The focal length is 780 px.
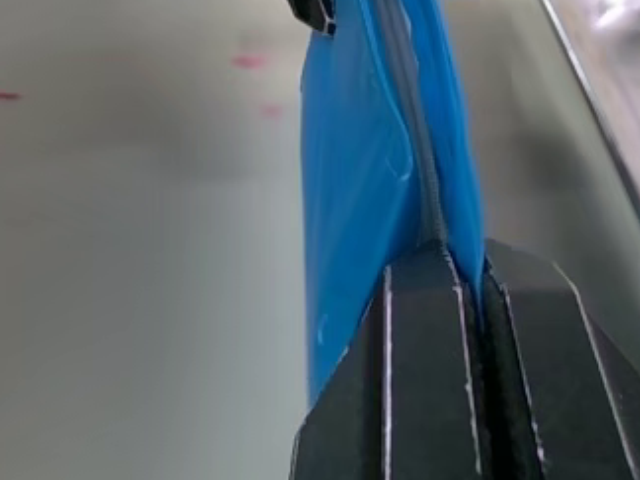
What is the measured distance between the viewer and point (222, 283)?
0.638 ft

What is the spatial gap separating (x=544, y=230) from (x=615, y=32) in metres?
0.113

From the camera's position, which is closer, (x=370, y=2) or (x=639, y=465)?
(x=639, y=465)

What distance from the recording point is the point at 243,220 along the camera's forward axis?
21.1 cm

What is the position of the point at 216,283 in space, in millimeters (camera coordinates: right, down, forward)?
(-25, 11, 194)

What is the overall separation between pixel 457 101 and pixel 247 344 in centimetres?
9.9

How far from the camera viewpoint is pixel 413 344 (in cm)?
6.7

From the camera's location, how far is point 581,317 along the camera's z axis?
0.069 metres

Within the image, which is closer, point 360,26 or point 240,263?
point 360,26

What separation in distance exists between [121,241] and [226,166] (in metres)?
0.039

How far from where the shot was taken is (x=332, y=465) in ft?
0.200

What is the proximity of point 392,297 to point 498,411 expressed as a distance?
0.015 metres

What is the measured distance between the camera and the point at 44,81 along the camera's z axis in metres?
0.263

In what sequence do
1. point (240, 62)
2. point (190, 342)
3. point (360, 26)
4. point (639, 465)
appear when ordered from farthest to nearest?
point (240, 62) > point (190, 342) > point (360, 26) > point (639, 465)

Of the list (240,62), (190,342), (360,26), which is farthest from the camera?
(240,62)

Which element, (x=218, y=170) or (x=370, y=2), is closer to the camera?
(x=370, y=2)

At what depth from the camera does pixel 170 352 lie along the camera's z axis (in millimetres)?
180

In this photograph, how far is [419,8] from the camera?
0.388 ft

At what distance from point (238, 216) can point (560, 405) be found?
0.515 feet

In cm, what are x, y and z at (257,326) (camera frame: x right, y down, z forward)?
(-1.4, 2.0, 18.4)

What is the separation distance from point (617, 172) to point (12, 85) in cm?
19.4

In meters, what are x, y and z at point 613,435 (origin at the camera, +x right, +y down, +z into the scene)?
(0.023, 0.016, 0.060)

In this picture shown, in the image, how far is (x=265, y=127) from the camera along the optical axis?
0.241 m
